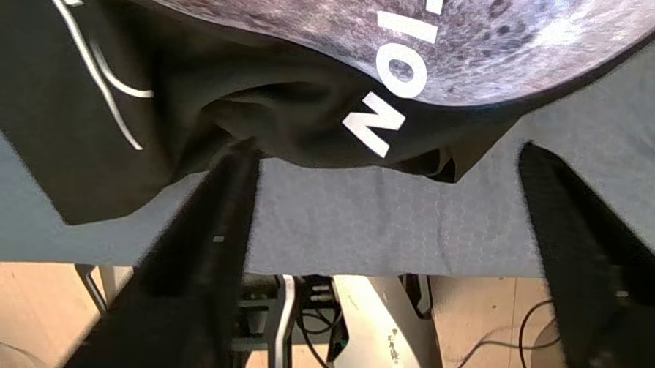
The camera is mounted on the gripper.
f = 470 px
### State how much farther from the camera the spot at (293, 122) is than the garment at (290, 1).
[A] 0.027m
[B] 0.047m
A

### What is the distance between the camera and the spot at (300, 333)?
[A] 1.581m
[B] 1.122m
[C] 0.795m
C

### Of the two, the spot at (419, 89) and the spot at (4, 167), which is closest to the camera?
[A] the spot at (419, 89)
[B] the spot at (4, 167)
A

### What distance is the spot at (546, 130) from the camera at?
[A] 0.497m
[B] 0.123m
[C] 0.313m
[D] 0.196m
D

### What's the z-distance of the spot at (159, 91) from the camera?
[A] 0.328m
[B] 0.088m
[C] 0.046m
[D] 0.170m
D

